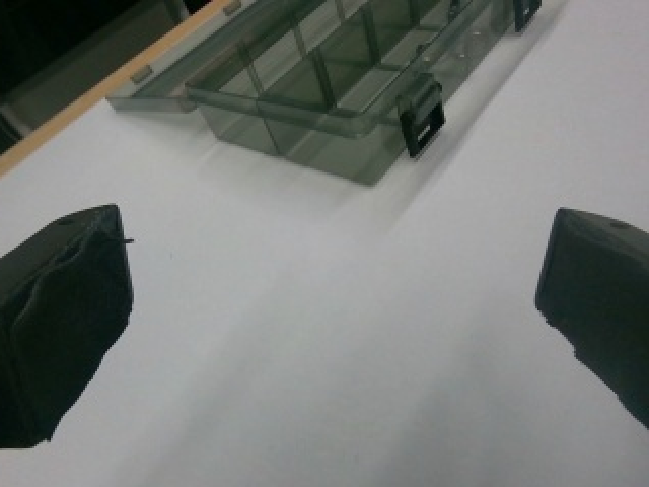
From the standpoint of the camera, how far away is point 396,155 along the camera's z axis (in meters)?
0.219

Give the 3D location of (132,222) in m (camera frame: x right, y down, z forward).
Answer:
(-0.113, -0.013, 0.253)

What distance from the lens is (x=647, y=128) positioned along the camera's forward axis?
0.194 meters

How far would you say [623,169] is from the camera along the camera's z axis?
0.601 feet

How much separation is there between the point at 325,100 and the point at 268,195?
71 millimetres

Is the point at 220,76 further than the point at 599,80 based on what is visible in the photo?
Yes

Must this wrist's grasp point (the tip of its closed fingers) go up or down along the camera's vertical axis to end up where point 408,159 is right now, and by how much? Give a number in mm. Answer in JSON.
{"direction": "up", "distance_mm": 37}

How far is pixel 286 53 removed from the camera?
0.310 m

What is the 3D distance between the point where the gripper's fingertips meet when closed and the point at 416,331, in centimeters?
7.2

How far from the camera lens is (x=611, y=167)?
18.5 cm

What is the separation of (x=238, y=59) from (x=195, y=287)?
6.29 inches

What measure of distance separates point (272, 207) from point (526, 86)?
0.147m

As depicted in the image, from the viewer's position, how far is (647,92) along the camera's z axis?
0.208m

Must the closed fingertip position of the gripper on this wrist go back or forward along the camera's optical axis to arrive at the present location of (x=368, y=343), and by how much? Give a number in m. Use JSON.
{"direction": "forward", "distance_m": 0.055}

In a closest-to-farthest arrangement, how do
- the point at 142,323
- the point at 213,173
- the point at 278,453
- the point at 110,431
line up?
the point at 278,453
the point at 110,431
the point at 142,323
the point at 213,173

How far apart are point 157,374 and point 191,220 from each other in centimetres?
9.0

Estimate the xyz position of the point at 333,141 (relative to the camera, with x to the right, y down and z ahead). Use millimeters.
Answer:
(4, -49, 210)

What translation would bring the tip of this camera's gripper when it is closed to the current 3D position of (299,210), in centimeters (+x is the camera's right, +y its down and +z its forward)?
(-1.2, -1.2, 11.2)

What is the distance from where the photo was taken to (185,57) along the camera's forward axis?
37.8 cm

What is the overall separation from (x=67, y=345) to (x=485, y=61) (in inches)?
10.34

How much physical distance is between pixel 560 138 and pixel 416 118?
0.065 meters

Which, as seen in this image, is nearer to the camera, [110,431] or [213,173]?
[110,431]

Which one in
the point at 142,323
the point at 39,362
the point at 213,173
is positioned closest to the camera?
the point at 39,362

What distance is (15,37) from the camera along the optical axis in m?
1.346

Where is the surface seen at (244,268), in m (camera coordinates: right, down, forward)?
(-0.038, 0.012, 0.204)

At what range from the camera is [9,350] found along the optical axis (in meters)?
0.059

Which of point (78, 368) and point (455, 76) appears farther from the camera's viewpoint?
point (455, 76)
